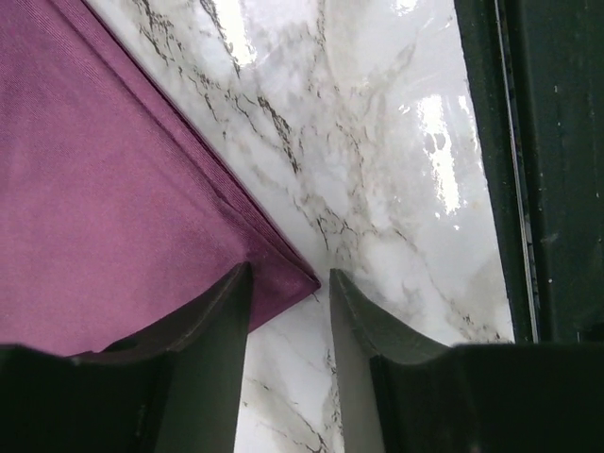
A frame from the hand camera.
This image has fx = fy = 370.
Prompt: What's the depth to pixel <524, 125> in cm? Number only.
Response: 12.8

Prompt: Measure how much further back pixel <30, 239> is relative to pixel <584, 183>. [cm] Number only.
Response: 2.5

Prompt: Can you tell how far pixel <349, 243> is from the camera in cm? Number only.
Response: 14.8

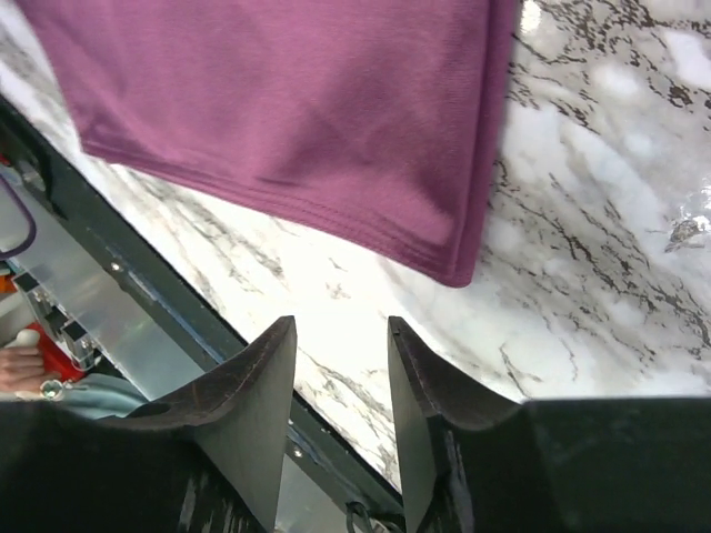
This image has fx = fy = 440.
Prompt: What's the depth to pixel <528, 201> in cm? Number only.
Response: 12.5

Prompt: Can you tell how far pixel <680, 53> is from the camera in cm? Number only.
Response: 8.6

